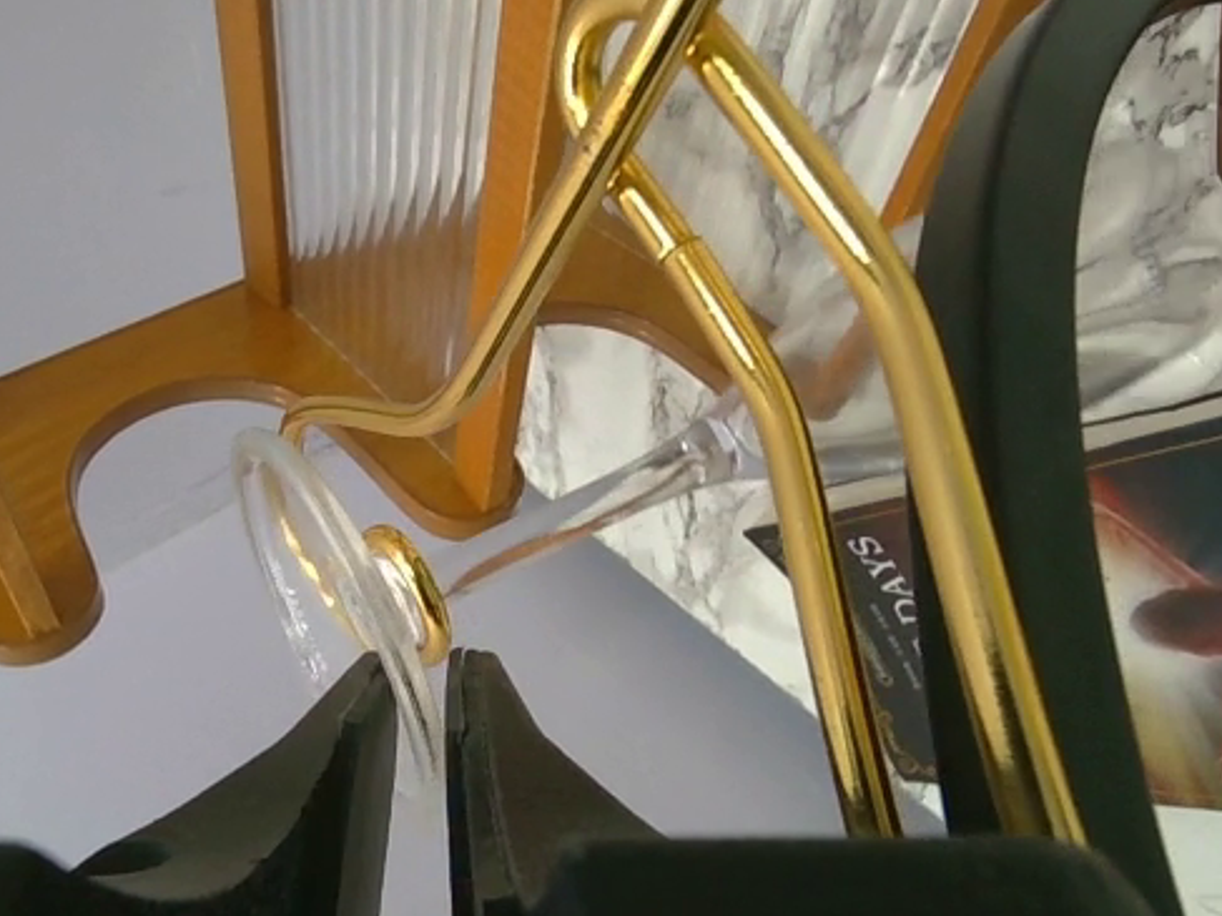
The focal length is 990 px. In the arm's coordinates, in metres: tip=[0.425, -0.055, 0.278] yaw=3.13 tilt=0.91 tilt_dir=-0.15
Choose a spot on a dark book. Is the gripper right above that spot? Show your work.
Dark book: pixel (1178, 493)
Where the gripper would land: (1179, 210)
Gap right in the image ≈ 0.038 m
Gap up in the image ≈ -0.070 m
Image right, in the arm's axes = (cos(yaw), sin(yaw)) = (cos(3.13), sin(3.13)) = (-1.000, 0.012)
Image up, in the arm's axes = (-sin(yaw), cos(yaw)) = (-0.012, -1.000)
Move = gap right × image right + gap up × image up = 0.038 × (-1.000, 0.012) + (-0.070) × (-0.012, -1.000) = (-0.037, 0.070) m
Target = tip + move = (0.425, -0.055) + (-0.037, 0.070) = (0.388, 0.015) m
Length of the move = √((-0.037)² + 0.070²) = 0.079 m
Lined up (within 0.02 m)? 0.079 ≥ 0.02, so no
